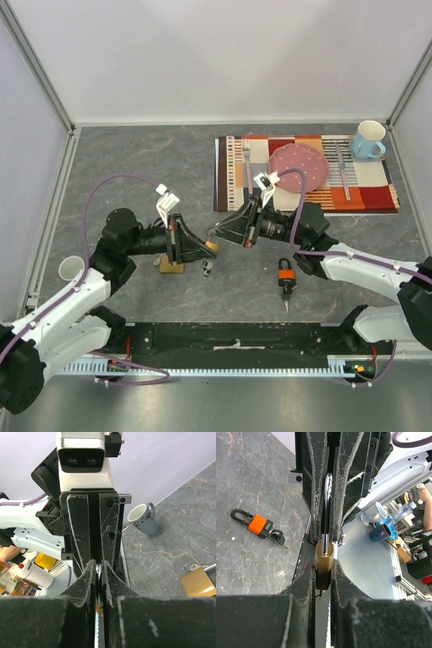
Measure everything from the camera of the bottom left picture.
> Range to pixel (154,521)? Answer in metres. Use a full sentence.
The z-distance from the camera to pixel (154,521) is 0.532 metres.
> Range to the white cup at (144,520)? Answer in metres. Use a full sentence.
The z-distance from the camera to the white cup at (144,520) is 0.511 metres.
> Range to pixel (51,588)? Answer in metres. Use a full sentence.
The z-distance from the camera to pixel (51,588) is 0.831 metres.
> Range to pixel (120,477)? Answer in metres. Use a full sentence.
The z-distance from the camera to pixel (120,477) is 0.667 metres.
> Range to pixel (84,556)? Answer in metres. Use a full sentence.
The z-distance from the camera to pixel (84,556) is 0.178 metres.
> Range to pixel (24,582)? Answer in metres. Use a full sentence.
The z-distance from the camera to pixel (24,582) is 0.805 metres.
